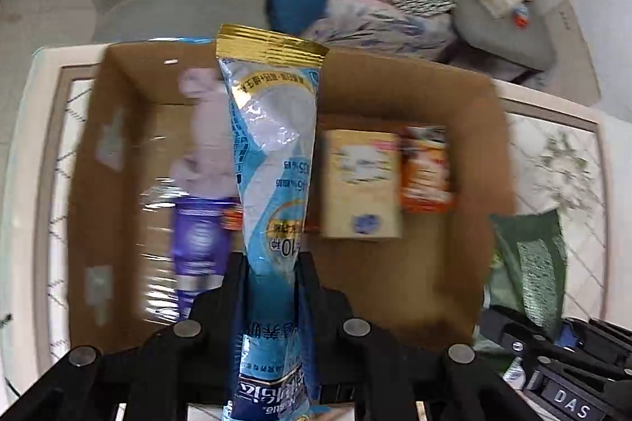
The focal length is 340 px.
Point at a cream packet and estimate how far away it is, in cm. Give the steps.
Pixel: (360, 176)
Opposite edges: (360, 239), (363, 131)
Apparent size = sqrt((363 - 360)^2 + (239 - 131)^2) = 108 px
Physical size: about 8.9 cm
Depth = focal length * physical size / apparent size = 340 * 8.9 / 108 = 28.0 cm
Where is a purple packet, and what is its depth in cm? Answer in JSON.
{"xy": [197, 245], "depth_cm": 28.4}
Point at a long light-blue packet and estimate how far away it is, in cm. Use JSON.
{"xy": [273, 155], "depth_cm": 10.8}
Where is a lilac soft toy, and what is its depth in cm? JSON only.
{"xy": [203, 132], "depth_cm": 26.1}
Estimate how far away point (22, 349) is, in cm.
26.3
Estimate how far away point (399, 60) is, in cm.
23.3
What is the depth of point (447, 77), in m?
0.244
